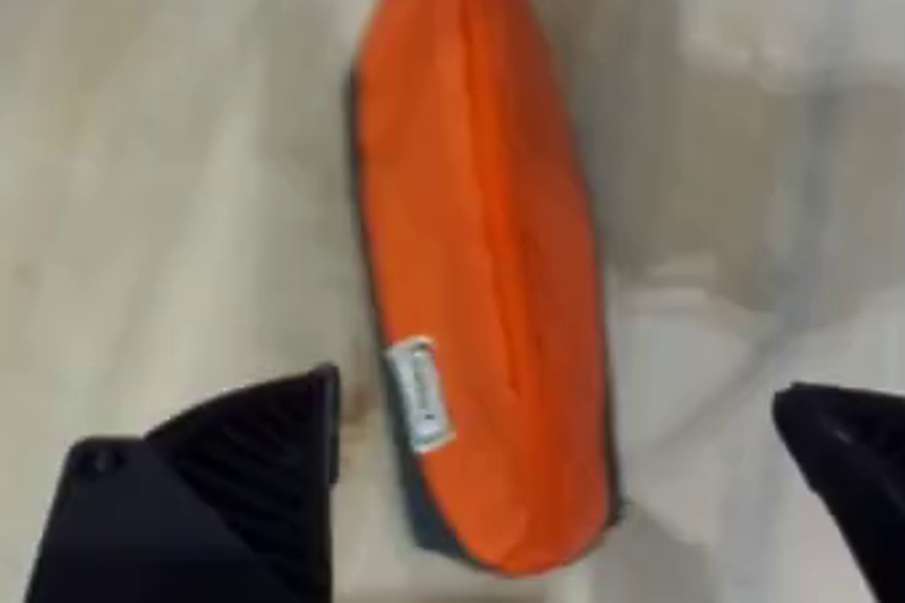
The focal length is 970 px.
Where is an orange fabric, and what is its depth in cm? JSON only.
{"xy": [484, 256], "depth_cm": 29.9}
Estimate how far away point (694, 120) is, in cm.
41.3
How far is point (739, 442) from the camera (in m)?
0.371
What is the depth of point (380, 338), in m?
0.382
